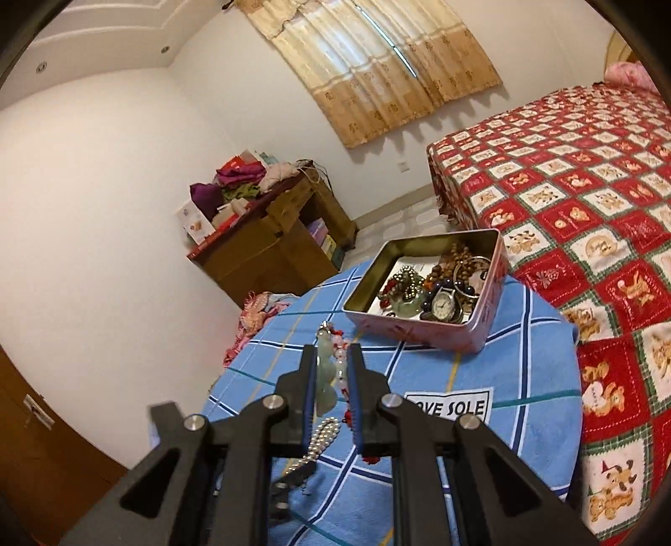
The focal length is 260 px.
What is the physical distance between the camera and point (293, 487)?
17.8 cm

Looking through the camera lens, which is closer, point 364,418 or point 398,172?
point 364,418

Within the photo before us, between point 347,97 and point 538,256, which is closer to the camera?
point 538,256

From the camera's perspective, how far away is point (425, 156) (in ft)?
6.065

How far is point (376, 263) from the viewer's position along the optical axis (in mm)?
408

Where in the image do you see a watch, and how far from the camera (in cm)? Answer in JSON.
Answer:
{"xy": [443, 305], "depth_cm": 27.8}

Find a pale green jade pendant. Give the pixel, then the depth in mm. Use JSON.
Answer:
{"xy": [327, 374], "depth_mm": 118}

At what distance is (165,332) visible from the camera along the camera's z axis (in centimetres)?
114.1

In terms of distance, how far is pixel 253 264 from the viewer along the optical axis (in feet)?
4.551

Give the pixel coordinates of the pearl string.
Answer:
(323, 437)

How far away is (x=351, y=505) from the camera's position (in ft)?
0.580

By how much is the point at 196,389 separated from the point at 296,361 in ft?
3.578

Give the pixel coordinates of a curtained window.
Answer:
(378, 63)

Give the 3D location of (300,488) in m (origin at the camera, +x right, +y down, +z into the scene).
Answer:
(-0.030, 0.221, 0.217)

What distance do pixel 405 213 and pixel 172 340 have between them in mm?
1971

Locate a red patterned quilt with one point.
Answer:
(587, 202)

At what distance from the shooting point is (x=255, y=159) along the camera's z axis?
72.90 inches

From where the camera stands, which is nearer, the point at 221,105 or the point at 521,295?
the point at 521,295

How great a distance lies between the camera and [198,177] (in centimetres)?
165.4

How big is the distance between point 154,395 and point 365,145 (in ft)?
7.427

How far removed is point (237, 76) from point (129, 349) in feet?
7.489

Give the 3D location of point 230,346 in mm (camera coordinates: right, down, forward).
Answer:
(-601, 364, 1475)

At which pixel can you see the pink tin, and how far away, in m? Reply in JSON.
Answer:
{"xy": [420, 332], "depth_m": 0.265}
